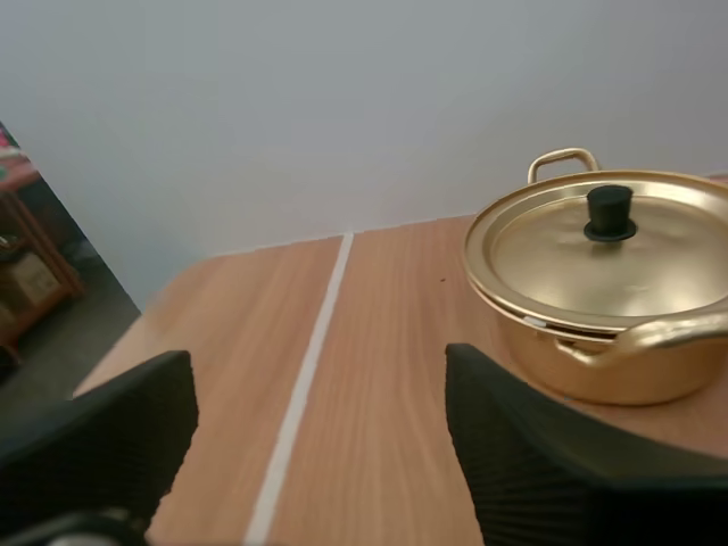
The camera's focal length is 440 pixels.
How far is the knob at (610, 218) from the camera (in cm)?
25.0
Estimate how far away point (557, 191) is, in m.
0.317
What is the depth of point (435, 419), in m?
0.274
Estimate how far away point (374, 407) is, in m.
0.294
